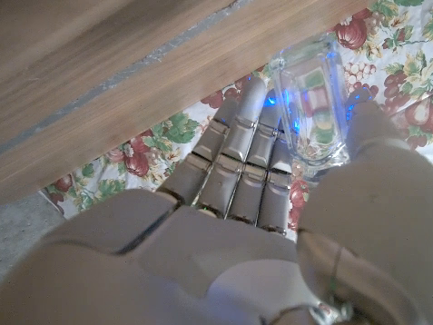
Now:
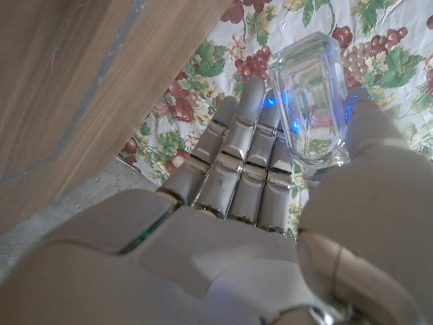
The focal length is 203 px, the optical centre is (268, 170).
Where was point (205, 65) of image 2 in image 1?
[174, 131]
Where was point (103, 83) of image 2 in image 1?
[43, 132]
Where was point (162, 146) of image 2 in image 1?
[100, 193]
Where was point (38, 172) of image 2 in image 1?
out of view
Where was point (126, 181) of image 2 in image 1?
[39, 220]
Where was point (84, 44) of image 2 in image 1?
[27, 102]
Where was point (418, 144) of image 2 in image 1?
hidden
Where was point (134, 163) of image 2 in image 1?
[60, 202]
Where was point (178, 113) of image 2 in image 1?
[131, 165]
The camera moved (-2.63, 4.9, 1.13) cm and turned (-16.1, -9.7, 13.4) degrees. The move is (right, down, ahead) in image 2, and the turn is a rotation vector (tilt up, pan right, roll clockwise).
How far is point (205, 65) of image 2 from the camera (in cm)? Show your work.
Same point in image 1: (174, 131)
Lens distortion: small, but non-square pixels can throw off triangulation
Estimated depth ≈ 47.9 cm
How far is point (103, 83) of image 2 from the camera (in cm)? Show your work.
Same point in image 1: (43, 132)
Lens distortion: small, but non-square pixels can throw off triangulation
Estimated depth ≈ 27.3 cm
